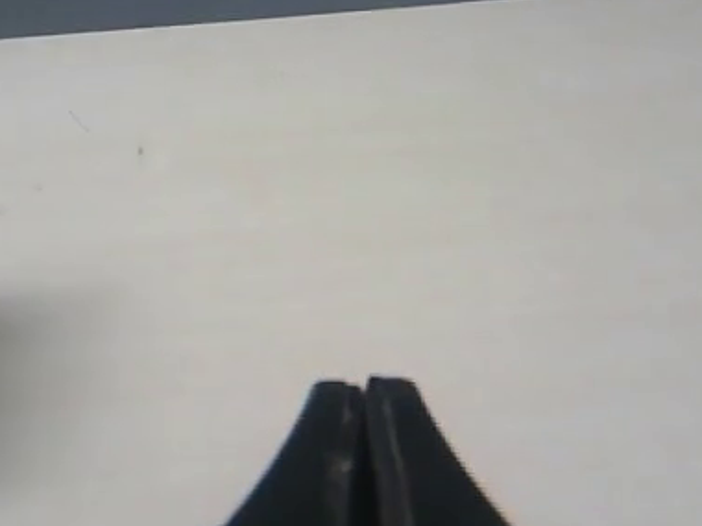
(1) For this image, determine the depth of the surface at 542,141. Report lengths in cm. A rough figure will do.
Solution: The depth is 50 cm.
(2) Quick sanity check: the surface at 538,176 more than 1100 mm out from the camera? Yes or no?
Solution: no
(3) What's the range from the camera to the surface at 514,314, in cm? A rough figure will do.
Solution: Maybe 39 cm.
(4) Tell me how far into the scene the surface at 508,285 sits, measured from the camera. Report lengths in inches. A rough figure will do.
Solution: Its depth is about 16 in.
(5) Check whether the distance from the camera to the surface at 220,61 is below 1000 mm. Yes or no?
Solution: yes
